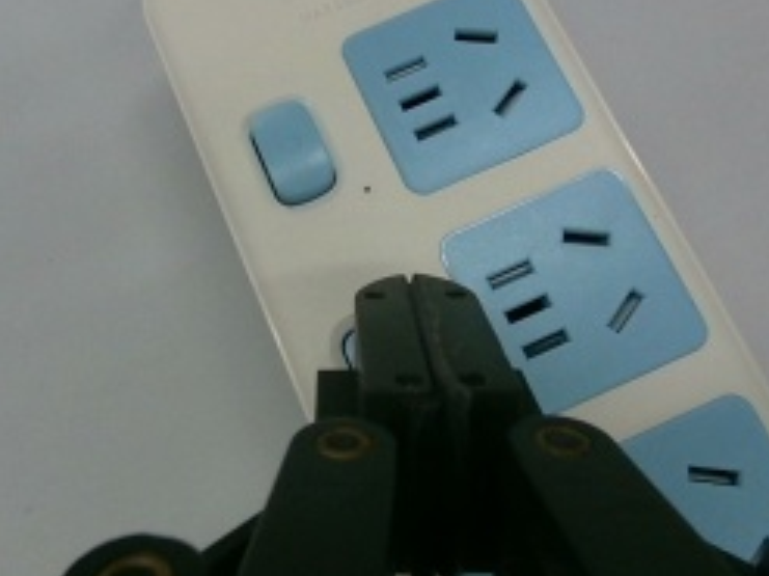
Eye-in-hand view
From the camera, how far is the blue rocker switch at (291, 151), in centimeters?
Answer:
Depth: 11.9 centimeters.
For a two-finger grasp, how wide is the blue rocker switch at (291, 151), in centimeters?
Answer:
Somewhere near 1.1 centimeters.
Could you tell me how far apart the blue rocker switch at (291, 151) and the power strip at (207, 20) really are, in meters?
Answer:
Estimated: 0.033 meters.
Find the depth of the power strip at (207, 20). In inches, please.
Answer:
I'd estimate 5.0 inches.
